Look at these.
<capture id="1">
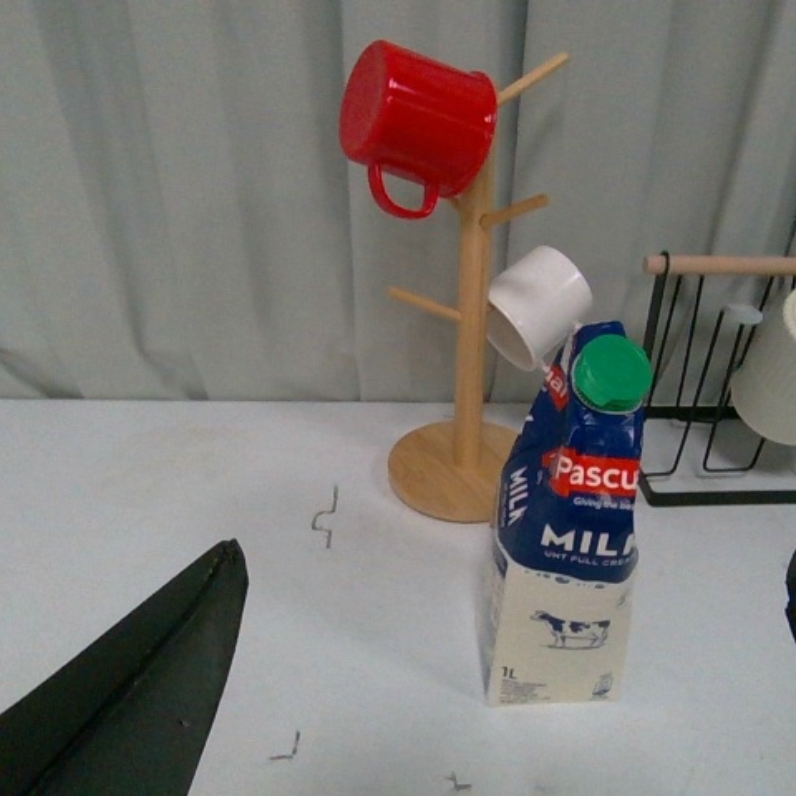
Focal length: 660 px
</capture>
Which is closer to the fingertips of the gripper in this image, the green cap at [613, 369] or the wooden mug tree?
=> green cap
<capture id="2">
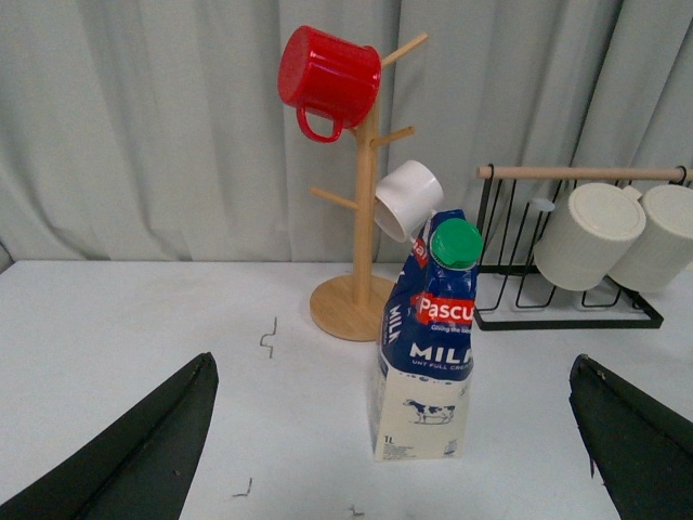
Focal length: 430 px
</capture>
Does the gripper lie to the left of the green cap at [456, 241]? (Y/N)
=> Y
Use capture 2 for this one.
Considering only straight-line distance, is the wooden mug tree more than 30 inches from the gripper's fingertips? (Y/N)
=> N
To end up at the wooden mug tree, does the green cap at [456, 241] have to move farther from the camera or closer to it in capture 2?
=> farther
